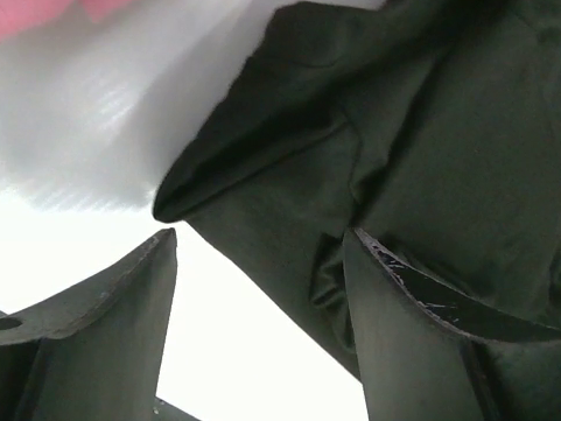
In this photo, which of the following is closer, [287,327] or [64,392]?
[64,392]

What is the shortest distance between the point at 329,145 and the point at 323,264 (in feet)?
0.218

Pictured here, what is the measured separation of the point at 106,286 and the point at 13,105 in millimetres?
60

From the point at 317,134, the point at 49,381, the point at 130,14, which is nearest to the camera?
the point at 49,381

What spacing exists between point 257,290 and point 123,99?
3.90 inches

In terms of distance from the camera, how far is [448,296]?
0.311 feet

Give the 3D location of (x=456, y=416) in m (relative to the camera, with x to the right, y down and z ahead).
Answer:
(0.026, 0.030, 0.068)

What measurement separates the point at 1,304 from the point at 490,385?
14.8 cm

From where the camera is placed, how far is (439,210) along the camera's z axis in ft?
0.683

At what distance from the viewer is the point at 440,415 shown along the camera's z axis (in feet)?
0.243

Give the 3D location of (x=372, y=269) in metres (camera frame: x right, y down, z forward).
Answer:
(0.023, 0.015, 0.116)

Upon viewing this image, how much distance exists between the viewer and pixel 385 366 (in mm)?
105

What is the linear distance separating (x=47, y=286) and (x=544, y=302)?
0.911ft

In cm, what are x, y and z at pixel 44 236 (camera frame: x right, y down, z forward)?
(-7.5, 0.8, 14.1)

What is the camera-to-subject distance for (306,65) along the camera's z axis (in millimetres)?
131

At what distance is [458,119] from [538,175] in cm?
7.6

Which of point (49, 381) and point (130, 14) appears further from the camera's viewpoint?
point (130, 14)

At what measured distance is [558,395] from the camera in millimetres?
50

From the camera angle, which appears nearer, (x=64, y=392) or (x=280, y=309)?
(x=64, y=392)

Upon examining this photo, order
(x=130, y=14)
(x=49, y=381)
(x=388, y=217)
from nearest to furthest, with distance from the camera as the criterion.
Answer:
(x=49, y=381), (x=130, y=14), (x=388, y=217)

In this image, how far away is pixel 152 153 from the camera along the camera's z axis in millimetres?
143

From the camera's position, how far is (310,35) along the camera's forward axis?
0.420ft

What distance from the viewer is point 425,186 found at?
0.194 m
